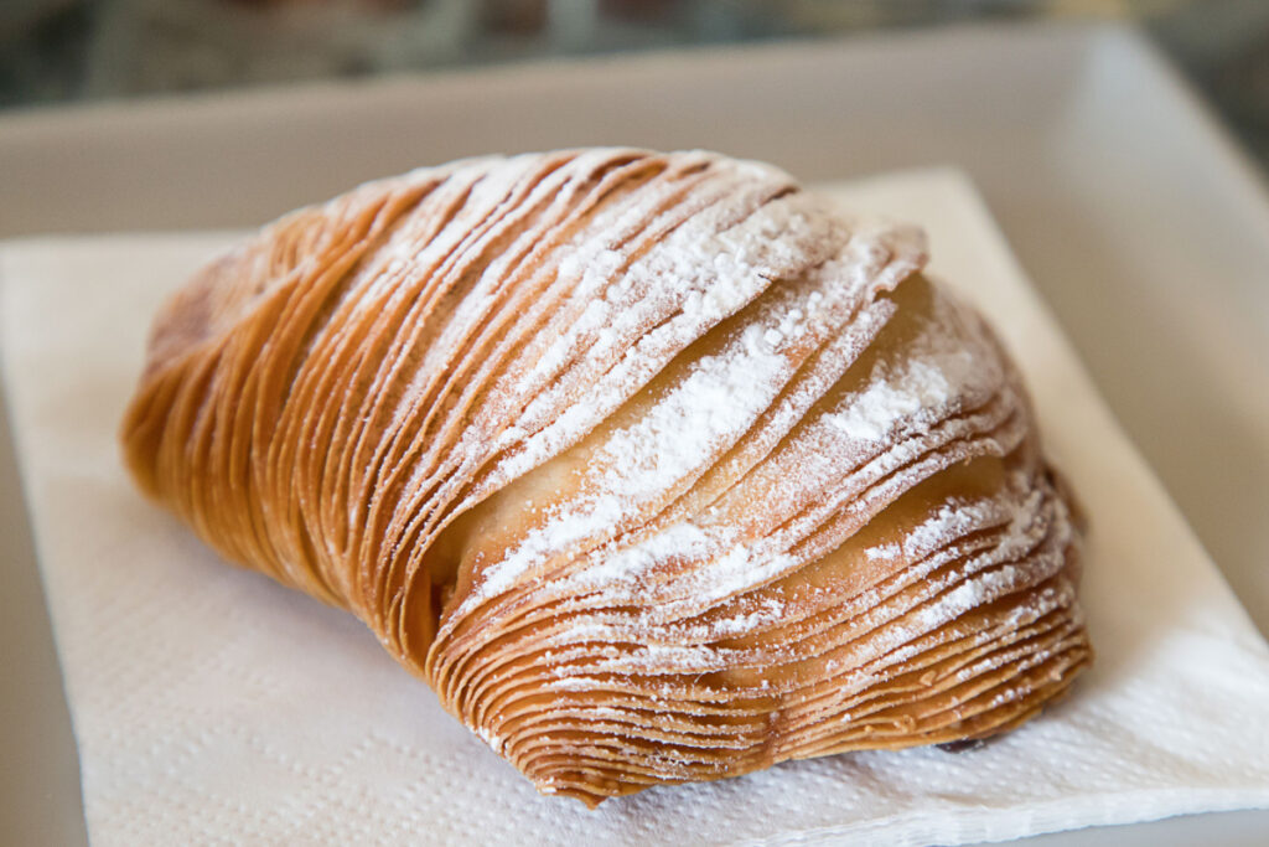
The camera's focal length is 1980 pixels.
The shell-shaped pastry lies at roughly 22 cm from the camera.
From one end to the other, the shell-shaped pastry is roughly 11 cm.
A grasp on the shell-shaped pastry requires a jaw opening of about 8 cm.
